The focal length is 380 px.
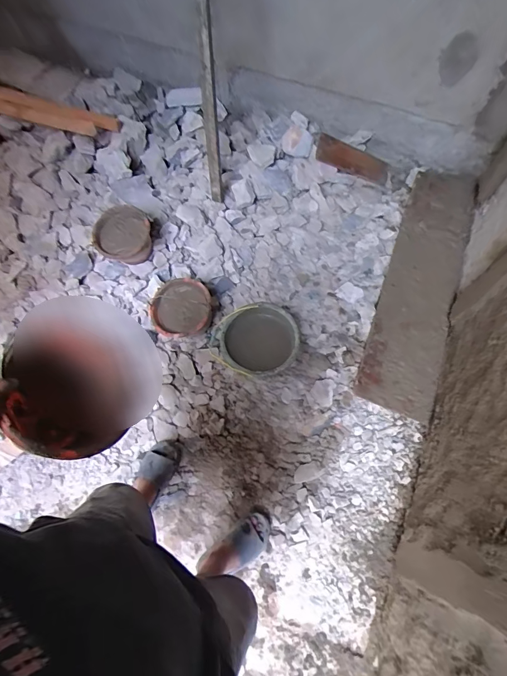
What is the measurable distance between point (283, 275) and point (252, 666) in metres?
1.46

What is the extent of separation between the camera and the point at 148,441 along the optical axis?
4.822ft

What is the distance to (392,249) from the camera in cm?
188.2

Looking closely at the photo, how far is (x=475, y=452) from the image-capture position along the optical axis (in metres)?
0.98

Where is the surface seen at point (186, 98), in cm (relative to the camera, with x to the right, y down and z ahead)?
(-42.2, -150.7, 236.2)

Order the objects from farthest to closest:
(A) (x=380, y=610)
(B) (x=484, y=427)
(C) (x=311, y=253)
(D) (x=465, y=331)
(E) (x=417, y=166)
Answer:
(E) (x=417, y=166)
(C) (x=311, y=253)
(D) (x=465, y=331)
(A) (x=380, y=610)
(B) (x=484, y=427)

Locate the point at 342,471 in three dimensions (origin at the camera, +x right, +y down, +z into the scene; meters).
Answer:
(0.330, 0.495, 1.394)

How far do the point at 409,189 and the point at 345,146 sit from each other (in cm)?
43.5

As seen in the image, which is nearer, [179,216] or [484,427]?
[484,427]

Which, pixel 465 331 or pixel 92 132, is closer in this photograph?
pixel 465 331

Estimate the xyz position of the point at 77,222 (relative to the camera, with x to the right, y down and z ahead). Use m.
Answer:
(-0.906, -0.594, 1.932)

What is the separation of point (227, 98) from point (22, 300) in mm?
1800

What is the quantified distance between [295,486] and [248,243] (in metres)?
1.12

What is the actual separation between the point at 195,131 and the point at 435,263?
1.58 meters

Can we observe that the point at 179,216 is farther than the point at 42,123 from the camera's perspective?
No

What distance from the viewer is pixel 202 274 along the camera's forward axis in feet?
5.86

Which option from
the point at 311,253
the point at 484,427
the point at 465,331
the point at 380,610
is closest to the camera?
the point at 484,427

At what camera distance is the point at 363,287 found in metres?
1.76

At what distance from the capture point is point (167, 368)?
1580mm

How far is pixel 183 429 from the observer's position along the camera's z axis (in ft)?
4.83

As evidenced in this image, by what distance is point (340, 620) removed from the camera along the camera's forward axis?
1.22 metres

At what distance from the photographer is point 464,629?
2.532 feet

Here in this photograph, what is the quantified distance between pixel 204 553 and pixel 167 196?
167.9 cm
